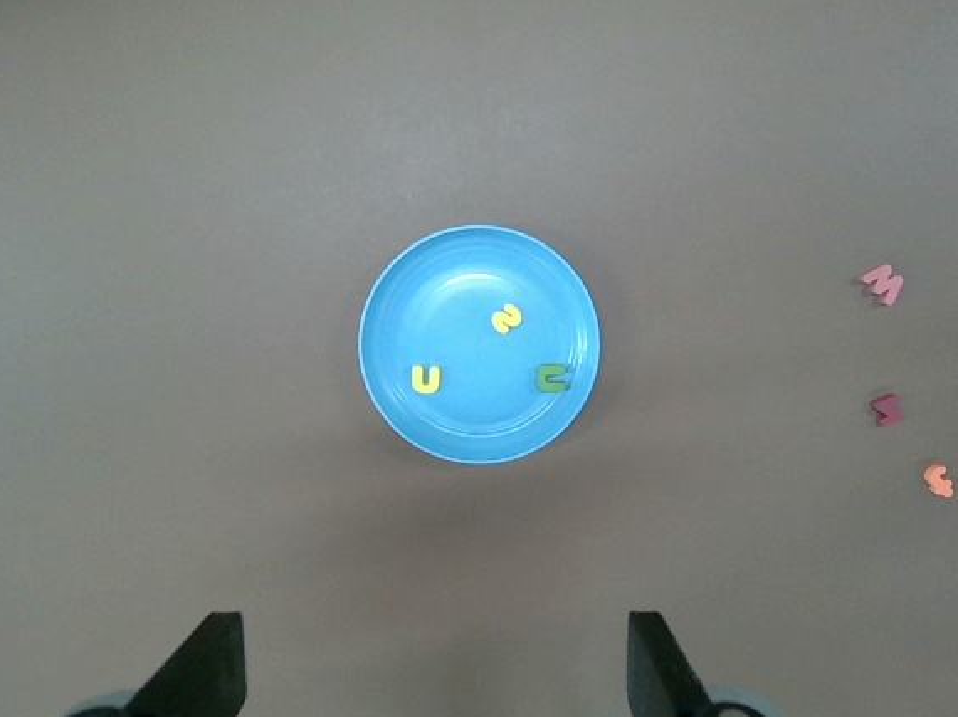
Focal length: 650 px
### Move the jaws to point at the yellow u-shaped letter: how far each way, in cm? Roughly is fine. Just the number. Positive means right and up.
-4, 2

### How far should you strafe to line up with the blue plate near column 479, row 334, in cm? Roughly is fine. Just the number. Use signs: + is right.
1

